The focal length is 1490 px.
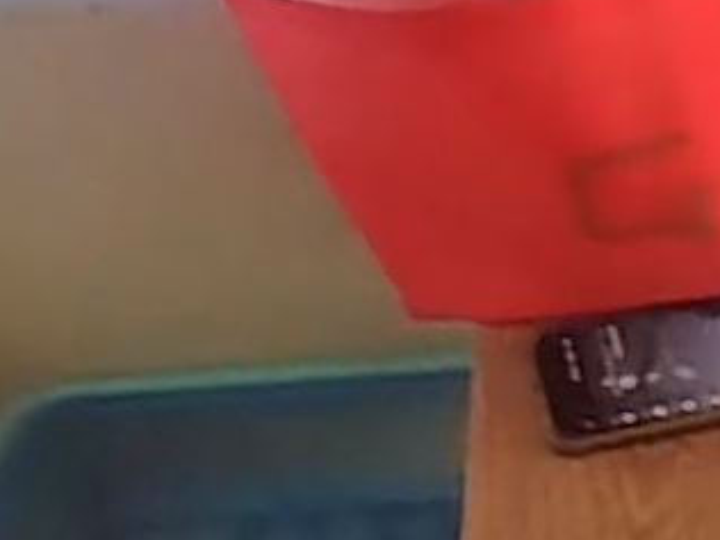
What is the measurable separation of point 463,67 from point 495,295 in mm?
174

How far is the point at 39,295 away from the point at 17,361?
0.076 metres

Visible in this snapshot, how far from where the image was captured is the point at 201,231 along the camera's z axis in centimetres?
122.2

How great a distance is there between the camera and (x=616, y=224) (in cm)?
67.7

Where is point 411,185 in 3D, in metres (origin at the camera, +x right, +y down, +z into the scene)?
(0.024, -0.039, 0.698)

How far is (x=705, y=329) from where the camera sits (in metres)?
0.725

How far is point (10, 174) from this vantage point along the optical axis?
129.9 centimetres

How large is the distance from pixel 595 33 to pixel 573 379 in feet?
0.634

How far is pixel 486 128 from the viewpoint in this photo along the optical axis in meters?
0.636

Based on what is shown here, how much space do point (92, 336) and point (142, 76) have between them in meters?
0.272

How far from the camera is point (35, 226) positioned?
4.315 ft

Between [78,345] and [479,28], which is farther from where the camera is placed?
[78,345]

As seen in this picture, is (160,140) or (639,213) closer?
(639,213)

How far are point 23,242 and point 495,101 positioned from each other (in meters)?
0.788

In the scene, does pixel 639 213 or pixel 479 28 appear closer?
pixel 479 28

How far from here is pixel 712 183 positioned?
67.4 centimetres

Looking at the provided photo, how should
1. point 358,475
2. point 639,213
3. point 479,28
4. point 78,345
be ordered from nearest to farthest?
point 479,28 < point 639,213 < point 358,475 < point 78,345

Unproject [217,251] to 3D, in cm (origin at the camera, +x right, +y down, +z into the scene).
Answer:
(-11.0, -1.5, 122.3)

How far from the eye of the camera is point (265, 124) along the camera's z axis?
1.111 meters

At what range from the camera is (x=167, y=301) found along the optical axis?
1.275 meters

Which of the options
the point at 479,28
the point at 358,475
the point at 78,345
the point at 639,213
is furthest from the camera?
the point at 78,345

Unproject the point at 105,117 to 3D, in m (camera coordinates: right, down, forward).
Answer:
(-0.193, -0.119, 1.204)

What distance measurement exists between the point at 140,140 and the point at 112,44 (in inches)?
3.27
